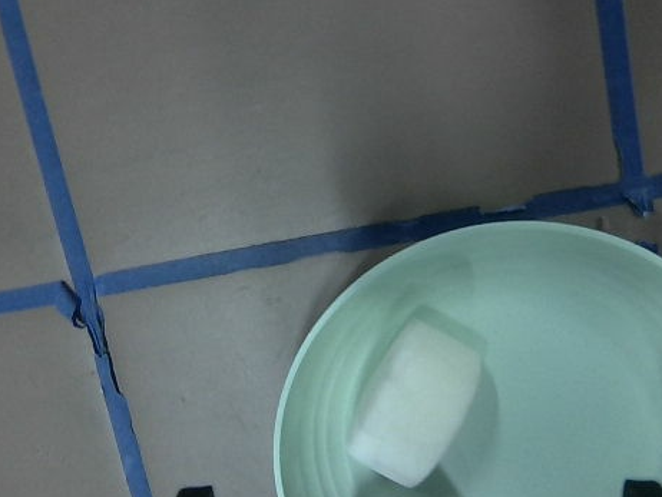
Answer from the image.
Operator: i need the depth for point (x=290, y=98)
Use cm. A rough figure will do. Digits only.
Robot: 27
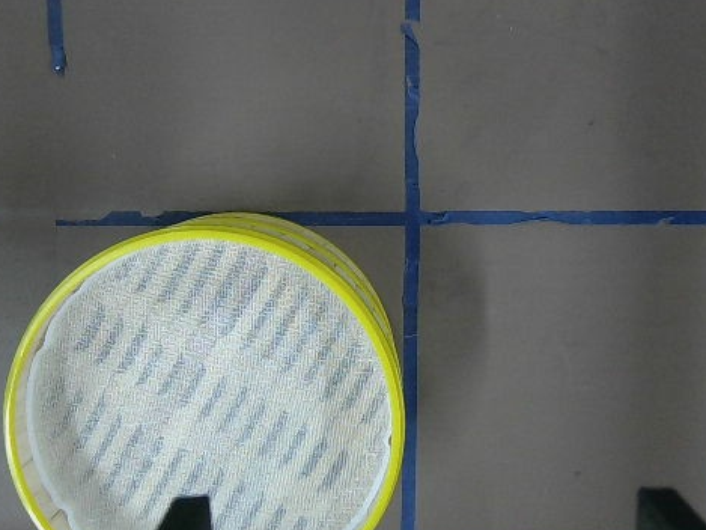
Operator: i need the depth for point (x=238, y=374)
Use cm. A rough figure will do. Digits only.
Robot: 42
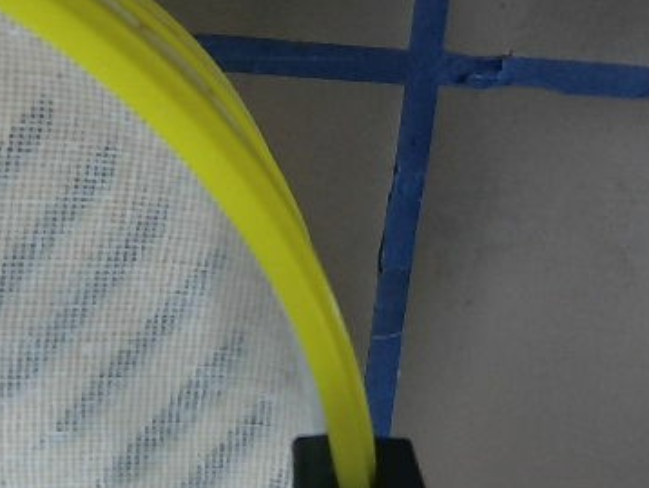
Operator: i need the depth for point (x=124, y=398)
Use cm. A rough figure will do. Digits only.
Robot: 17
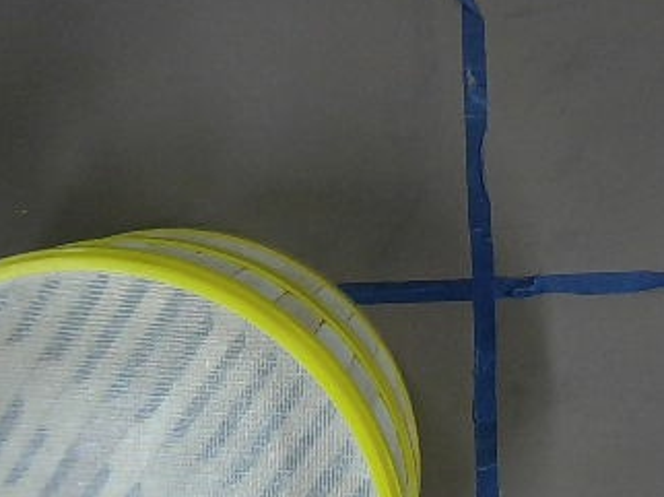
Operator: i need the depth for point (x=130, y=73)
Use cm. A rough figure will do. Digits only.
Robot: 43
